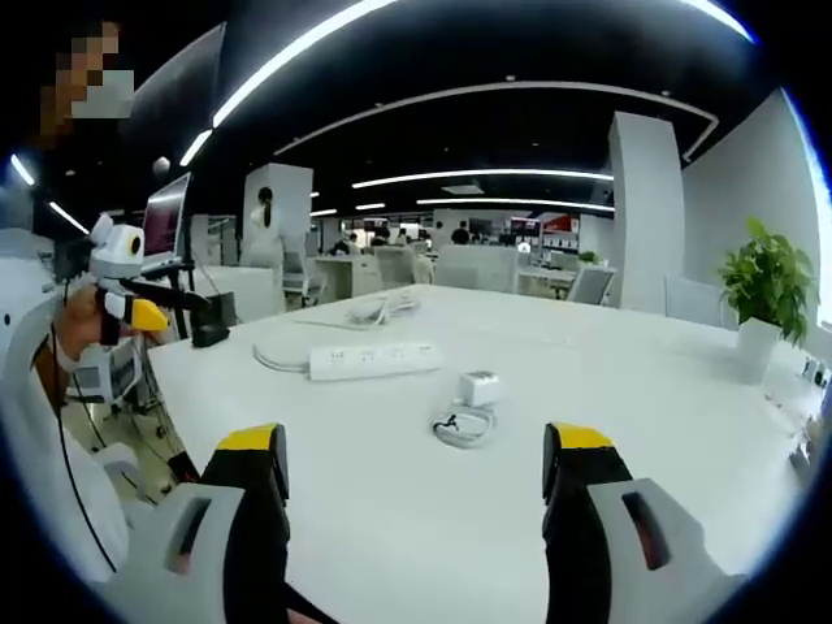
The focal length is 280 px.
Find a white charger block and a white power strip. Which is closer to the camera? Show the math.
White charger block: pixel (481, 389), depth ~ 31.0 cm
White power strip: pixel (380, 360), depth ~ 40.4 cm
Comparison: 31.0 < 40.4
Answer: white charger block
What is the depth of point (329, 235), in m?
5.083
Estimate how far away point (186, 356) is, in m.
0.399
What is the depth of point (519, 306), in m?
0.925
